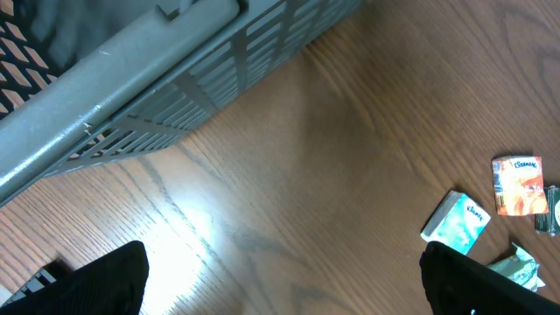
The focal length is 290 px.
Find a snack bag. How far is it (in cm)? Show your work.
Position in the image: (518, 170)
Opposite edges: (516, 157), (523, 214)
Apparent span = √((523 − 516)² + (214 − 157)²) = 57 px
True span ≈ 7.3 cm
Depth = focal length × true span ÷ apparent span = 290 × 7.3 ÷ 57 = 37.1 cm
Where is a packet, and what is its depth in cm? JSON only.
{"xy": [518, 267], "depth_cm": 35.6}
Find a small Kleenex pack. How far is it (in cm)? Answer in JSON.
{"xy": [458, 222], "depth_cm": 34.7}
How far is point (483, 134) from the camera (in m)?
0.382
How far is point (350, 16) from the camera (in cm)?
36.9
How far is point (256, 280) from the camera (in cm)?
35.4
